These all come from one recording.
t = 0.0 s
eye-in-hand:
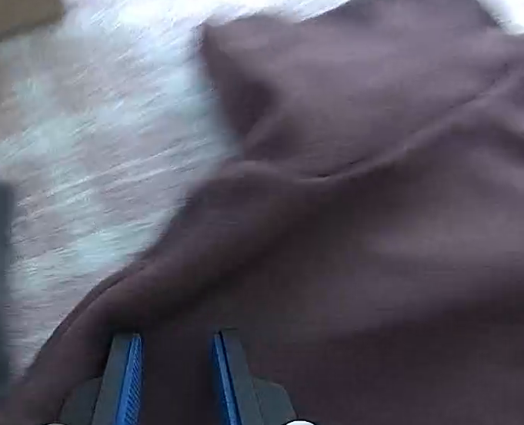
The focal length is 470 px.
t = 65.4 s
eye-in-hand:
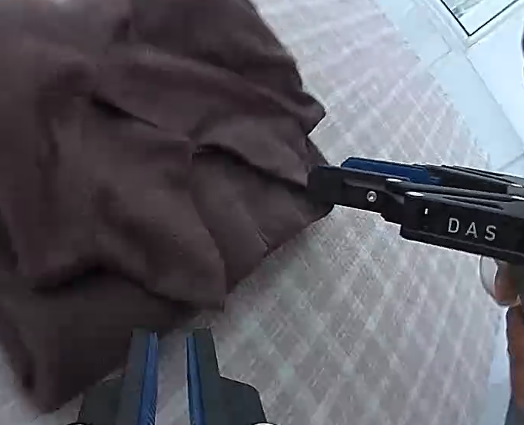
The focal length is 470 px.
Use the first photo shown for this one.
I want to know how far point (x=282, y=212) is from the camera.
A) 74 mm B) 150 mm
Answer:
B
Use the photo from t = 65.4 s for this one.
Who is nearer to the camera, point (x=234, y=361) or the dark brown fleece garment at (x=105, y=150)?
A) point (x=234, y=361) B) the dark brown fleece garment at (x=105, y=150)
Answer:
B
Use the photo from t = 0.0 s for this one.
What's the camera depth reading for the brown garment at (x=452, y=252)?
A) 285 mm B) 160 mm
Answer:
B
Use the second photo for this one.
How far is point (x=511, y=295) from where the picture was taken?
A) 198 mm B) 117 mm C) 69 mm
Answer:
A
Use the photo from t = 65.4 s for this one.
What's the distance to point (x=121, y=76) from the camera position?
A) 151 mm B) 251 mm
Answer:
B
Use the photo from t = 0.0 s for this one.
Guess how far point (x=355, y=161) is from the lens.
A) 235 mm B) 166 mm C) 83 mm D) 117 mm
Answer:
B
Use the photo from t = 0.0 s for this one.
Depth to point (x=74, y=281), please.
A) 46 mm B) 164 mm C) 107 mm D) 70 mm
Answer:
B
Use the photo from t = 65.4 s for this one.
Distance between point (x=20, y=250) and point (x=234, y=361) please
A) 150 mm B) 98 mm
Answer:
A
